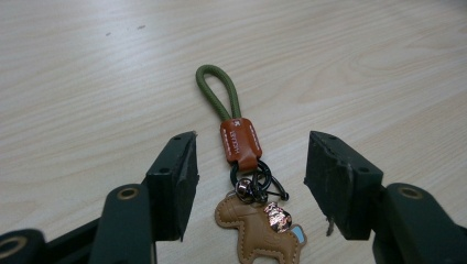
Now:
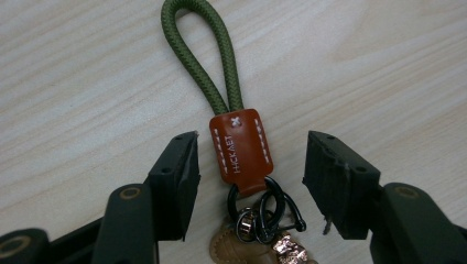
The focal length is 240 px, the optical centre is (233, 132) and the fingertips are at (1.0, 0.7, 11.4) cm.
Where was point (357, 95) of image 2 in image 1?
[315, 120]
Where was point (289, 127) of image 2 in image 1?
[272, 136]
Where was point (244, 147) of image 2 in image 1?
[242, 138]
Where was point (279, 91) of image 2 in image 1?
[265, 116]
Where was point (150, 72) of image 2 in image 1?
[182, 103]
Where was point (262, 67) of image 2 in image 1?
[254, 104]
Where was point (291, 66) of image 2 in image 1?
[272, 104]
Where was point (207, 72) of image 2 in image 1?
[220, 100]
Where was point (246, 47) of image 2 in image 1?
[244, 93]
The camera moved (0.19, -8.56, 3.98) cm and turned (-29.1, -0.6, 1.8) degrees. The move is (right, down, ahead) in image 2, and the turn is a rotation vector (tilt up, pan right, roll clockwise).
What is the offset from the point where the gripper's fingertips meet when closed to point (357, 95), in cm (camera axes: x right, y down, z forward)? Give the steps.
Same point in image 1: (315, 120)
Lens distortion: small
Without the rotation = (315, 120) rotated by (29.1, 0.6, -1.8) degrees = (330, -22)
Disparity in y = -22 - 95 = -117 px
Pixels from centre = -22 - 132 = -154 px
Depth = (focal length * move down - pixels from centre * move ahead) / disparity = (240 * (-8.56) - (-154) * 3.98) / (-117) = (-2054.4 - (-612.92)) / (-117) = -1441.48 / (-117) = 12.3 cm
Right of the camera = (x - centre x) * depth / focal length = (357 - 233) * 12.3 / 240 = 6.4 cm
Down from the camera = (y - centre y) * depth / focal length = (95 - 132) * 12.3 / 240 = -1.9 cm
From the fingertips = (right, down, depth) - fingertips = (6.4, -1.9, 12.3) - (1.0, 0.7, 11.4) = (5.4, -2.6, 0.9) cm
Would closing now pinch that exact spot? no
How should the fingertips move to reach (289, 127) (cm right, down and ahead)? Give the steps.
Same point in image 1: (272, 136)
Lens distortion: small
Without the rotation = (272, 136) rotated by (29.1, 0.6, -1.8) degrees = (278, 2)
Disparity in y = 2 - 127 = -125 px
Pixels from centre = 2 - 132 = -130 px
Depth = (focal length * move down - pixels from centre * move ahead) / disparity = (240 * (-8.56) - (-130) * 3.98) / (-125) = (-2054.4 - (-517.4)) / (-125) = -1537 / (-125) = 12.3 cm
Right of the camera = (x - centre x) * depth / focal length = (289 - 233) * 12.3 / 240 = 2.9 cm
Down from the camera = (y - centre y) * depth / focal length = (127 - 132) * 12.3 / 240 = -0.3 cm
From the fingertips = (right, down, depth) - fingertips = (2.9, -0.3, 12.3) - (1.0, 0.7, 11.4) = (1.9, -1.0, 0.9) cm
Would closing now pinch that exact spot? maybe
